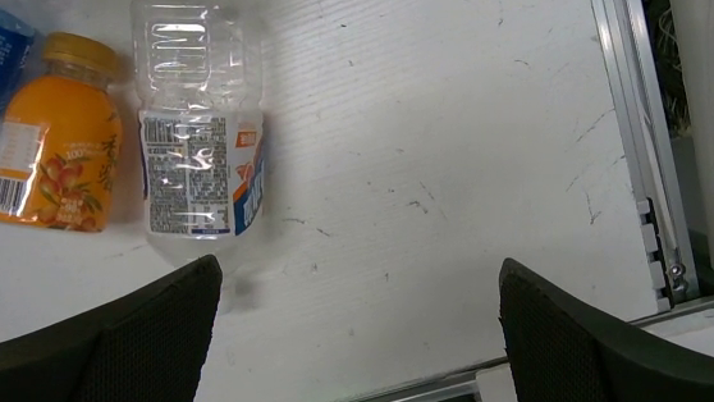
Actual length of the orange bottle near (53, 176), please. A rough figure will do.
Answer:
12 cm
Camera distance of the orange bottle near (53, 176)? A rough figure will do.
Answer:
28 cm
